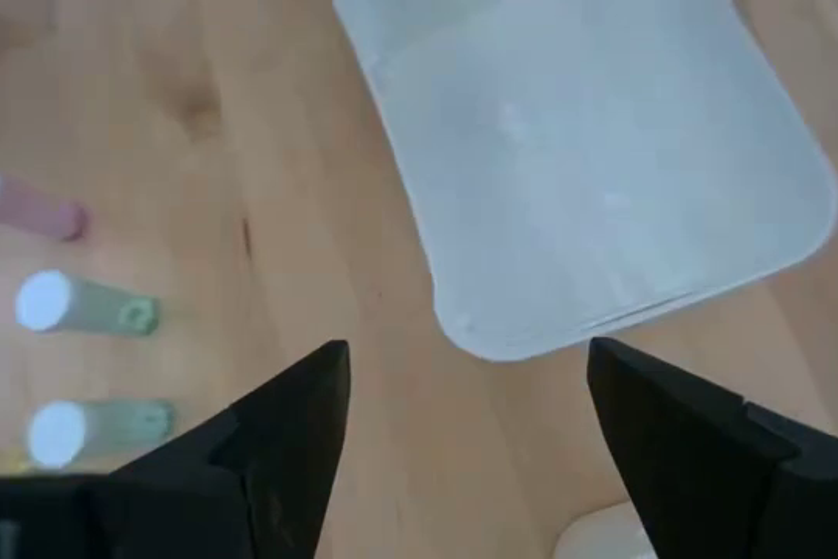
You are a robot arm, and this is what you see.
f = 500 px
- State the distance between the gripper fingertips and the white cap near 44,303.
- Around 8.1 inches to the white cap near 44,303.
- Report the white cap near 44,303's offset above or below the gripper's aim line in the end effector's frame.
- Go 1.1 inches down.
